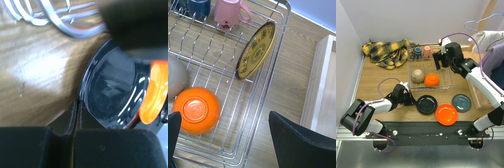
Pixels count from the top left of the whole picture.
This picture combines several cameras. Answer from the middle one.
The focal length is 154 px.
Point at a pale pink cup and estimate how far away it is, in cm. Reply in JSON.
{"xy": [227, 14], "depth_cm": 35.7}
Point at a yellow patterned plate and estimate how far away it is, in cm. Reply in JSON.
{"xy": [255, 50], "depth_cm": 33.5}
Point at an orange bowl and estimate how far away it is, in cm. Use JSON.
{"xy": [196, 110], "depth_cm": 32.6}
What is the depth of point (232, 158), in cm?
40.0
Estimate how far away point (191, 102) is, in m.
0.33
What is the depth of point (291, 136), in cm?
9.3
